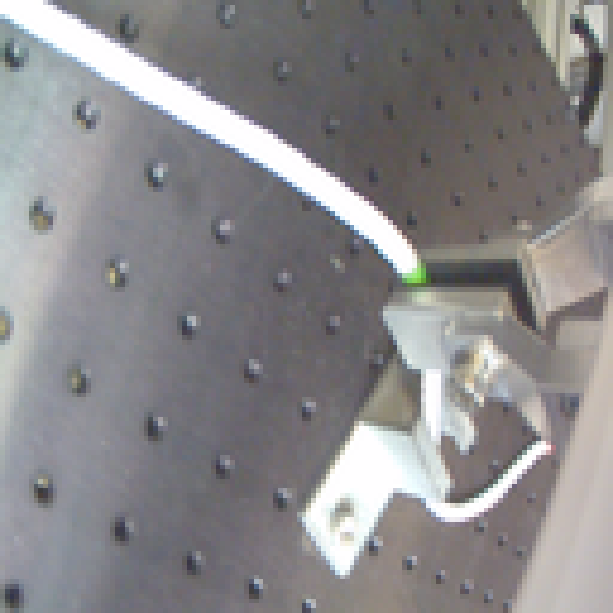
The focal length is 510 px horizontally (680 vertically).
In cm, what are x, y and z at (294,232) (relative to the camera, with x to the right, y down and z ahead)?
(-0.3, -2.0, 17.1)

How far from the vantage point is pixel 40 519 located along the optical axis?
11.9 cm

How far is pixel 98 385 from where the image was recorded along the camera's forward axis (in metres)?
0.131

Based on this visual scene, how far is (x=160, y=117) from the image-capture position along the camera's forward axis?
143 millimetres

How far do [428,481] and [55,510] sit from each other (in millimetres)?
124

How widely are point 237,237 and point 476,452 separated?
0.147 m

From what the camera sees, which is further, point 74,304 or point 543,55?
point 543,55

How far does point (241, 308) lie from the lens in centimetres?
15.9

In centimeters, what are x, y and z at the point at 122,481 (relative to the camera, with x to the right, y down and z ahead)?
(-5.1, 3.6, 13.4)

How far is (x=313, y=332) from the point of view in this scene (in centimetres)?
17.5

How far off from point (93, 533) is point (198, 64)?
0.360 feet

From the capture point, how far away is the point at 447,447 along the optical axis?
0.220 metres

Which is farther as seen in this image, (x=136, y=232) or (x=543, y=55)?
(x=543, y=55)

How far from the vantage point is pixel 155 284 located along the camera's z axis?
5.58 inches

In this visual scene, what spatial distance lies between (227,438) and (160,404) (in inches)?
0.93

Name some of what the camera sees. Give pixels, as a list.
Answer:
- cable [246, 150]

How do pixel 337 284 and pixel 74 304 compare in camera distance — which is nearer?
pixel 74 304

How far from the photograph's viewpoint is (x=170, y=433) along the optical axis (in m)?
0.143
